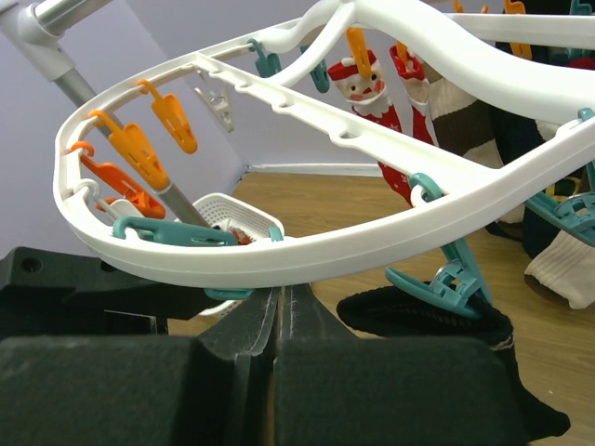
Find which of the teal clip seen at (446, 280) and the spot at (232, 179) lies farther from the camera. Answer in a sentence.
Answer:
It's the spot at (232, 179).
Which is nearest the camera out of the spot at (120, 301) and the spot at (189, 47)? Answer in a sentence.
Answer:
The spot at (120, 301) is nearer.
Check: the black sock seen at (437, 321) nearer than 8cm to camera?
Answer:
no
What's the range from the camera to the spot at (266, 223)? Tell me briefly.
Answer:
Maybe 76.9cm.
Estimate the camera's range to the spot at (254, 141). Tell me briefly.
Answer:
Around 102.7cm.
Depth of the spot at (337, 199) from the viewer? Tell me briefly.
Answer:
Around 83.1cm.
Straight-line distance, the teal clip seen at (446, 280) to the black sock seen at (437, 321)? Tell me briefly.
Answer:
Straight line: 2.1cm.
